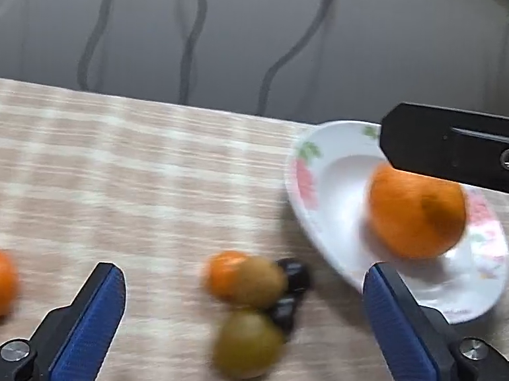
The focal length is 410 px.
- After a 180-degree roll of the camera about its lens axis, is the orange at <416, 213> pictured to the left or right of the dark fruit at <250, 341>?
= left
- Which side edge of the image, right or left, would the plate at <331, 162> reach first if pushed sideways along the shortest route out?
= right
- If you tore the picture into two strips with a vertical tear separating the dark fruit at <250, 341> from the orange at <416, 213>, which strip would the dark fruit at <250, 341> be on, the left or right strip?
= left
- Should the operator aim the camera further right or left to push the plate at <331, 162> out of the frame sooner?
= left
